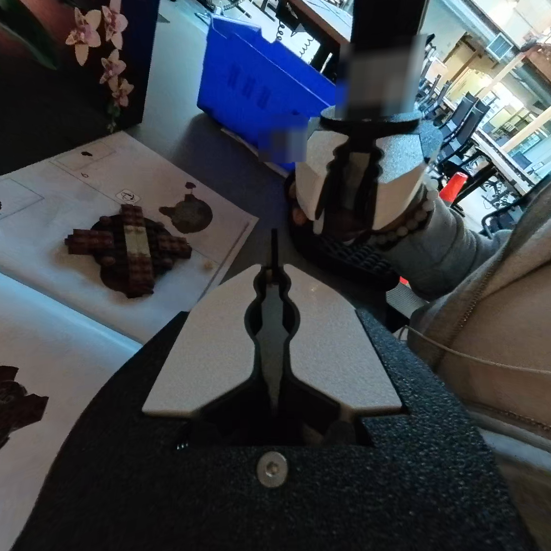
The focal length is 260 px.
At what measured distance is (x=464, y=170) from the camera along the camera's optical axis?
3.403 metres

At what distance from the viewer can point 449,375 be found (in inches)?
8.90

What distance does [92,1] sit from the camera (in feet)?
0.615

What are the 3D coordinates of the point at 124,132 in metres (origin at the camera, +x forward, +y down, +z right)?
(0.295, -0.155, -0.164)

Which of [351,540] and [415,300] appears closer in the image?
[351,540]

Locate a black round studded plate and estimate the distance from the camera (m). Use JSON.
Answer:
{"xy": [350, 264], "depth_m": 0.336}

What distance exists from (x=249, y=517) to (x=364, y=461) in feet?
0.075

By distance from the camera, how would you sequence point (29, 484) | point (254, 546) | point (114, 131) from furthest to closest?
point (114, 131) → point (29, 484) → point (254, 546)

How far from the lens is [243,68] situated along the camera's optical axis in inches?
13.52

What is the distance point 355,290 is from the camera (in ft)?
1.122

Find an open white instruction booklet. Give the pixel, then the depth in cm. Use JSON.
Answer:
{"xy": [59, 181], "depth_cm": 21.9}

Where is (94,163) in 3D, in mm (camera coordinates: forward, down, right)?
(248, -103, -168)

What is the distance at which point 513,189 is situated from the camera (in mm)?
3223

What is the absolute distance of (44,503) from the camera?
0.155ft

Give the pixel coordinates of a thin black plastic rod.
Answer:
(274,243)

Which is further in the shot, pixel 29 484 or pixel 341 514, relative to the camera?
pixel 29 484

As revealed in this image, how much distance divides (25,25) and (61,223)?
4.53 inches

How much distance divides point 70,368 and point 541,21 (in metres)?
7.696

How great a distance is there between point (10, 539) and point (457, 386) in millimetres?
285

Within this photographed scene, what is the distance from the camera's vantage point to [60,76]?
19.5 centimetres

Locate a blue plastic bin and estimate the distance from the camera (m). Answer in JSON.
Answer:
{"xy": [257, 83], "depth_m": 0.350}

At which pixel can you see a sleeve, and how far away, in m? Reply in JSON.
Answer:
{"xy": [452, 236], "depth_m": 0.291}
